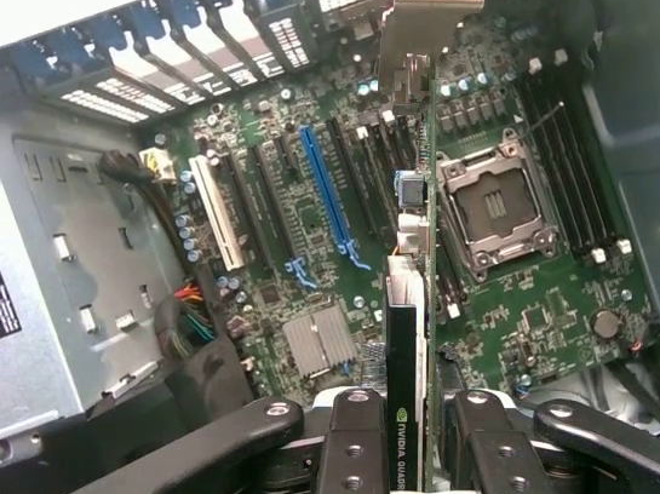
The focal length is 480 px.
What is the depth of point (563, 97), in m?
0.359
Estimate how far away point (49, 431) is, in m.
0.211
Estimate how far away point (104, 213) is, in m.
0.284
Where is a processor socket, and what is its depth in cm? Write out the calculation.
Location: (493, 201)
Opposite edges: (476, 152), (513, 258)
Size in pixels = √((513 - 476)² + (258 - 152)²) = 112 px
Real size ≈ 8.4 cm
Depth = focal length · real size / size in pixels = 480 · 8.4 / 112 = 36.0 cm
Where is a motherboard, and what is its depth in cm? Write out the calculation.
Location: (286, 191)
Opposite edges: (220, 296), (599, 154)
Size in pixels = √((599 - 220)² + (296 - 154)²) = 405 px
Real size ≈ 30.2 cm
Depth = focal length · real size / size in pixels = 480 · 30.2 / 405 = 35.8 cm
